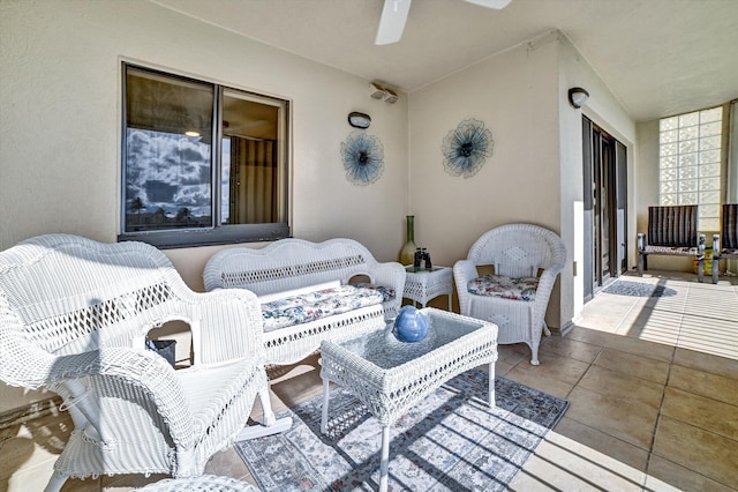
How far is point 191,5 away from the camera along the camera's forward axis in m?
2.39

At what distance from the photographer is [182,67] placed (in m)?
2.46

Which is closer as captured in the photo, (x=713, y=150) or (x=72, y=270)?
(x=72, y=270)

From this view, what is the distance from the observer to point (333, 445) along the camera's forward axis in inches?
62.4

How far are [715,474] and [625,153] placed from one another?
5.88 metres

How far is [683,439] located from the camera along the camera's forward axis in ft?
5.20

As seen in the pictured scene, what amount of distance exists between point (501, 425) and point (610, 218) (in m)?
4.92

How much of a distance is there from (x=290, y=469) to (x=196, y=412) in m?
0.57

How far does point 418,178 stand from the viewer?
162 inches

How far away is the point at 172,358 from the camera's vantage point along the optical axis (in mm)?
2105

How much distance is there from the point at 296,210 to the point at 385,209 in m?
1.22

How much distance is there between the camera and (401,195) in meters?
4.14

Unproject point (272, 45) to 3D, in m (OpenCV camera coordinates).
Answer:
(-0.87, -1.82, 2.96)

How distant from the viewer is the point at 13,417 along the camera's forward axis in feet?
6.06

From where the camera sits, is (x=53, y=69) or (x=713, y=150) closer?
(x=53, y=69)

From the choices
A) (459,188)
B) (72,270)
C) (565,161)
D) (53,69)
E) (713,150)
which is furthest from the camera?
(713,150)

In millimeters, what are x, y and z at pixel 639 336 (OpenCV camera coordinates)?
(2419, 810, 2920)

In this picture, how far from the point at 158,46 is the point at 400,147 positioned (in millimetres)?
2606

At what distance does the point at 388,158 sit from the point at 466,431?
3042 mm

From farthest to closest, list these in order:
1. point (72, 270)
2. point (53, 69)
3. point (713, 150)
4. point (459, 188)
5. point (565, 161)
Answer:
1. point (713, 150)
2. point (459, 188)
3. point (565, 161)
4. point (53, 69)
5. point (72, 270)

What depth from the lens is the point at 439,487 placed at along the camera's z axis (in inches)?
52.1

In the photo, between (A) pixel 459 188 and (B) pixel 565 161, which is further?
(A) pixel 459 188

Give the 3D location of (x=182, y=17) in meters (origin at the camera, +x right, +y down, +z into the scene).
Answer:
(-1.41, -1.72, 2.47)
